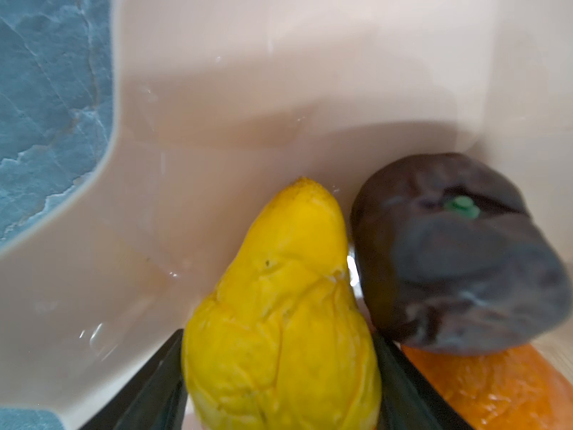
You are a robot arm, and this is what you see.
(1) Find the depth of the surface at (x=253, y=415).
Solution: About 6.3 centimetres
(2) What distance separates the surface at (x=384, y=351) from the camera?
Solution: About 8.6 centimetres
(3) How far apart are the surface at (x=57, y=141) and the surface at (x=384, y=351) in real space, point to point?
Solution: About 15.5 centimetres
